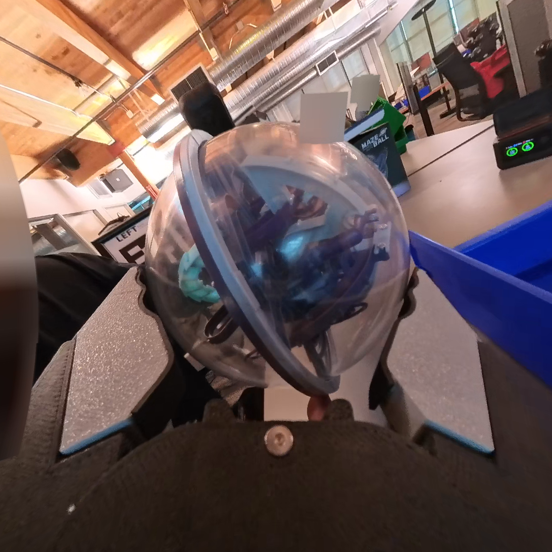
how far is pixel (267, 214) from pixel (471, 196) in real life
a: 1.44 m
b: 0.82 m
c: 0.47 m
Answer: c
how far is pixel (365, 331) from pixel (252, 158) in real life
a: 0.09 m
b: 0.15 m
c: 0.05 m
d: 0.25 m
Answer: a
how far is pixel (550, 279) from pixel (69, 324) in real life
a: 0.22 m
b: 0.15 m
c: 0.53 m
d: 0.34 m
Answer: c
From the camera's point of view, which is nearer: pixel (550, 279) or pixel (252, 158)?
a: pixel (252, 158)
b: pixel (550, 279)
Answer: a
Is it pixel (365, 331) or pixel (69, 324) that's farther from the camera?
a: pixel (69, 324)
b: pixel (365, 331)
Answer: a
